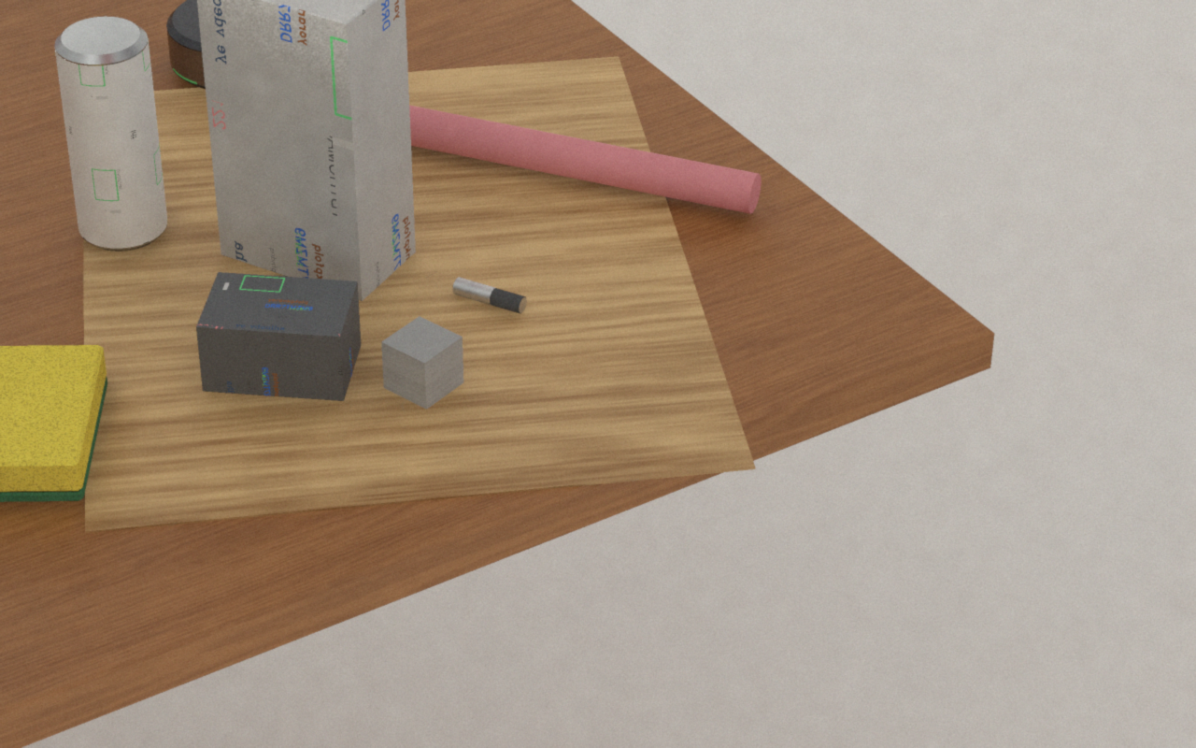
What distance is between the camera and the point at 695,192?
161.6cm

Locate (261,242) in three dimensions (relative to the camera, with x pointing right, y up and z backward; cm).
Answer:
(-19.8, 7.7, -155.9)

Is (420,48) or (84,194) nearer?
(84,194)

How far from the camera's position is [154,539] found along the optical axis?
137.2 cm

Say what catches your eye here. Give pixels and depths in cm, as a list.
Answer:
- box [279, 336]: 144.3 cm
- cube [422, 362]: 144.3 cm

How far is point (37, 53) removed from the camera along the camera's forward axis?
177.8 centimetres

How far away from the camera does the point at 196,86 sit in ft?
5.713

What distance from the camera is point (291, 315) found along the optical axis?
1.454 meters

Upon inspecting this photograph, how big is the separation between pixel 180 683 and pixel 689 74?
91.82 inches

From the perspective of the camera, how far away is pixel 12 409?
4.642 feet

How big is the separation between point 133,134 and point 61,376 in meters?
0.174

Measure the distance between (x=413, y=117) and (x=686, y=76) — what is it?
1921mm

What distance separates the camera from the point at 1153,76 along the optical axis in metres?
3.565

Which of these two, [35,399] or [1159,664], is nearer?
[35,399]

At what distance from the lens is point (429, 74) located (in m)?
1.757

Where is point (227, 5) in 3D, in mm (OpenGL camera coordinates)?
(-206, 205, -1471)

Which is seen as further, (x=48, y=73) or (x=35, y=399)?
(x=48, y=73)

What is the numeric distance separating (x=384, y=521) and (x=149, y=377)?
18.6 cm
